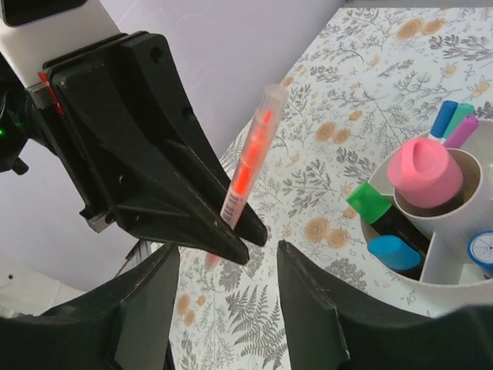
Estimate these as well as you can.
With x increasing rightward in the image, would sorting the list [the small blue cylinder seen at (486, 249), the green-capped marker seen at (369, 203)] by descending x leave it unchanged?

yes

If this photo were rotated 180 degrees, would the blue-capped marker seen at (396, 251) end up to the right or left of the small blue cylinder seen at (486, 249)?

right

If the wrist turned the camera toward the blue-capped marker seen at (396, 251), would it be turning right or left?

right

